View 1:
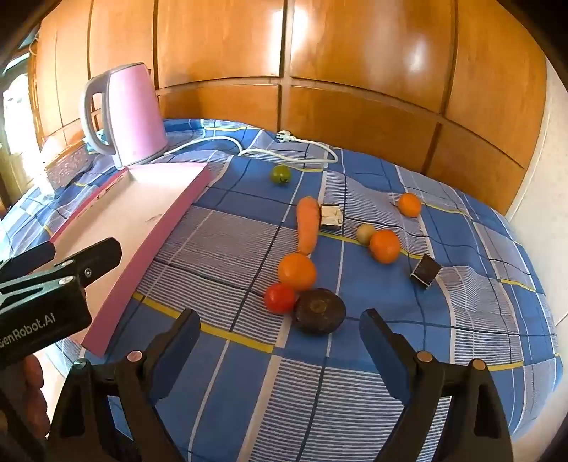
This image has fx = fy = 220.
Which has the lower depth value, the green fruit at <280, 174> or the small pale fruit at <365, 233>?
the small pale fruit
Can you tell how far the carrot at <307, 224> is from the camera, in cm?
24.6cm
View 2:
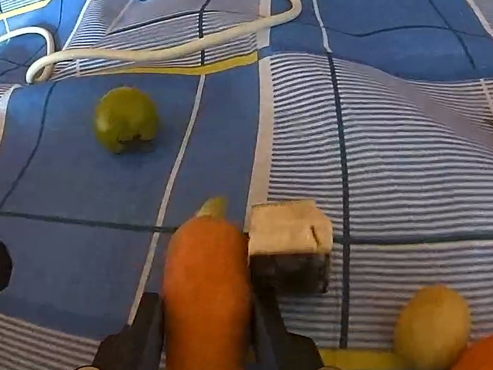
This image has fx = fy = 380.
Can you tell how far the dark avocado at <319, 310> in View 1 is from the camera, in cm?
16.5cm
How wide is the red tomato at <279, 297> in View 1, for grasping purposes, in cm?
2.5cm
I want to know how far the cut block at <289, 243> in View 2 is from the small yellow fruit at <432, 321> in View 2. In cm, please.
5.1cm
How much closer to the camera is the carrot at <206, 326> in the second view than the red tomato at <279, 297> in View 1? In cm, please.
6.4cm
